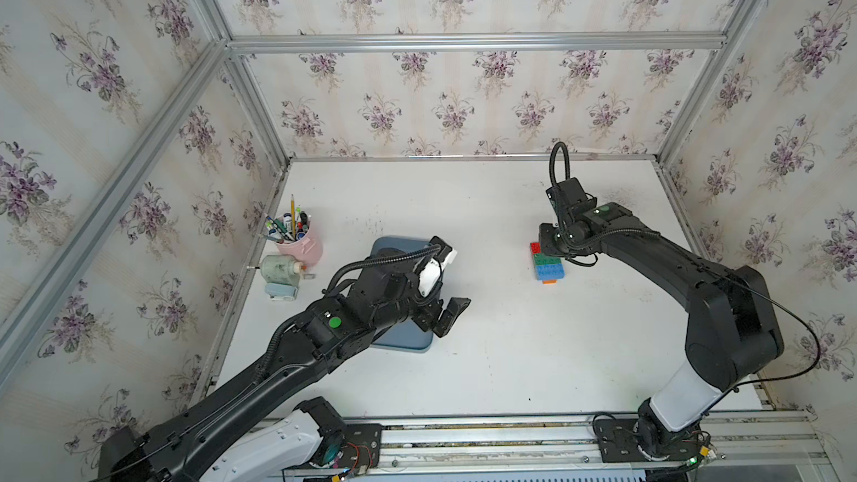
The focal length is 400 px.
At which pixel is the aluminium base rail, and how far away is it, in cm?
(521, 460), 74.0 cm
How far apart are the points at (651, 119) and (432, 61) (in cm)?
66.6
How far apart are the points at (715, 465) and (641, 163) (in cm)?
80.5
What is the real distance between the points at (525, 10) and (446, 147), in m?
0.459
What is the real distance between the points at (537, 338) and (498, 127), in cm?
61.7
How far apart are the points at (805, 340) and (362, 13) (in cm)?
117.2
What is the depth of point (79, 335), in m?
0.612
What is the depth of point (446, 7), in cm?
94.4
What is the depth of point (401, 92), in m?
1.116
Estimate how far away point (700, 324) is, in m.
0.475
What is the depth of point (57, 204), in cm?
58.0
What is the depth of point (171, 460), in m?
0.396
